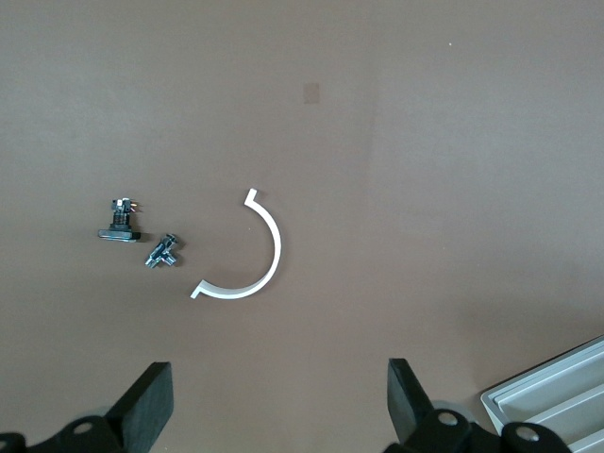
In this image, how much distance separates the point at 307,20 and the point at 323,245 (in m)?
0.335

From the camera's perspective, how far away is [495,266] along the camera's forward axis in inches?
23.07

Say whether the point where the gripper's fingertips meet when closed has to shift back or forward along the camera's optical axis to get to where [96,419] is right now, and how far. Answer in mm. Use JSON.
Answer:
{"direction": "back", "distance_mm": 56}

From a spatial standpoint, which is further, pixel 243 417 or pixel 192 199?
pixel 243 417

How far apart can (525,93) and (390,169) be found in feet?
0.752

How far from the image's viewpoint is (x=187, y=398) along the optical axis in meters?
0.621

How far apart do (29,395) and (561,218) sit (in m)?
0.925

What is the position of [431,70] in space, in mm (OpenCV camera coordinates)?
(188, -238, 539)

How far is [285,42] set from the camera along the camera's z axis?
1.749 feet

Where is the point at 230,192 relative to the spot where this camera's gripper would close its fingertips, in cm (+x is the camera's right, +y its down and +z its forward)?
(-10.5, -12.2, 40.3)

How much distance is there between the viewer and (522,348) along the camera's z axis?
1.991ft

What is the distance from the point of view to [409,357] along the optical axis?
610mm

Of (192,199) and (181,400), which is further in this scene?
(181,400)

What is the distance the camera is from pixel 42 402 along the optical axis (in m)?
0.621

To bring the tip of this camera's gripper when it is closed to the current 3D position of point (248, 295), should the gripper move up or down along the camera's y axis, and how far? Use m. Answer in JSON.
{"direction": "down", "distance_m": 0.043}

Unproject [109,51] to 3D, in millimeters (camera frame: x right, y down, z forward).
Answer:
(-289, -264, 534)

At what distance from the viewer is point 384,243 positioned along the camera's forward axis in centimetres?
58.0

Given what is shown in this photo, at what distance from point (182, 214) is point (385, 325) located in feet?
1.222

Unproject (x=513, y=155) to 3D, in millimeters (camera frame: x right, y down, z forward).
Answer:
(321, -116, 558)

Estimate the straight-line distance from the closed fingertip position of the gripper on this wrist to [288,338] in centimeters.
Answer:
45.6

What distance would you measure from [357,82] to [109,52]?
36.9 cm

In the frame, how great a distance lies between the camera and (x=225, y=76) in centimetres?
54.0

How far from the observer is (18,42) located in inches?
20.93

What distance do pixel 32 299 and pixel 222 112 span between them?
43.5cm

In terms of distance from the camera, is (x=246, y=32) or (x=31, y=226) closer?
(x=246, y=32)
